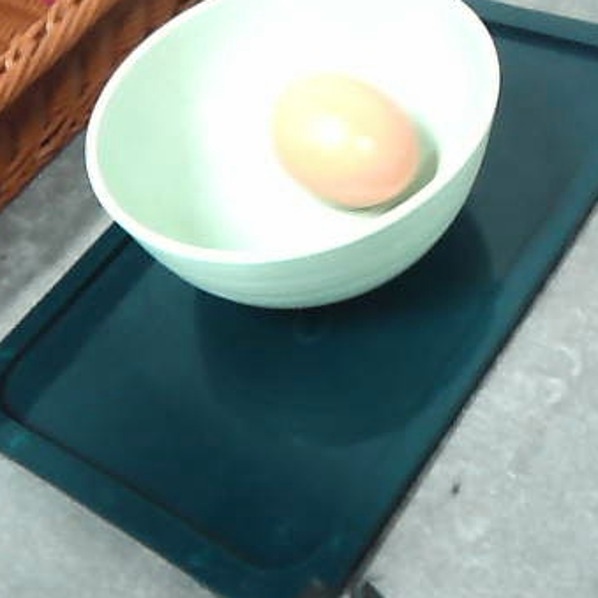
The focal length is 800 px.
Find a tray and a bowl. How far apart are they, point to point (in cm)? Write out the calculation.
Tray: pixel (253, 443), depth ~ 26.2 cm
Bowl: pixel (182, 163), depth ~ 29.0 cm
Offset across the image ~ 10.5 cm
Depth offset = 29.0 - 26.2 = 2.8 cm
Total distance = sqrt(offset across the image**2 + depth offset**2) = sqrt(10.5**2 + 2.8**2) = 10.9 cm
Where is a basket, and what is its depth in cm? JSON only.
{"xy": [9, 69], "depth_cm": 28.8}
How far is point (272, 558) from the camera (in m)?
0.240
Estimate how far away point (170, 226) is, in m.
0.276
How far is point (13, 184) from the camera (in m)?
0.341
